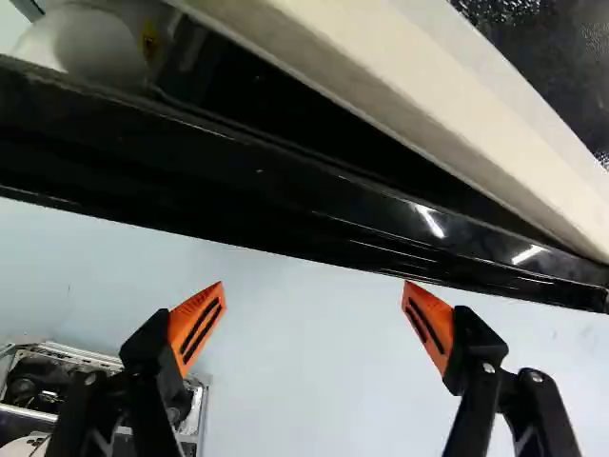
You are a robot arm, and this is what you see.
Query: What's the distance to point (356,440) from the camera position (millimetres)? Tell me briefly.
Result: I'd estimate 1072 millimetres.
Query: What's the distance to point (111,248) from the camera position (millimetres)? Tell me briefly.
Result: I'd estimate 697 millimetres.
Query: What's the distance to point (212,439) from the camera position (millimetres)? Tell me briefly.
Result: I'd estimate 835 millimetres.
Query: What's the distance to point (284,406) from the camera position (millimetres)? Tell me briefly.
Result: I'd estimate 934 millimetres.
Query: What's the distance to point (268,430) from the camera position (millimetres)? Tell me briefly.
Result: I'd estimate 915 millimetres.
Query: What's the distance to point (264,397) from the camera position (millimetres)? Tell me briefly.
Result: I'd estimate 900 millimetres.
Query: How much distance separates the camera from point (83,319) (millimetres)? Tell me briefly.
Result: 680 millimetres from the camera.
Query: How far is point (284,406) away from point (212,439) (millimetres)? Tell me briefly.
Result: Roughly 282 millimetres.
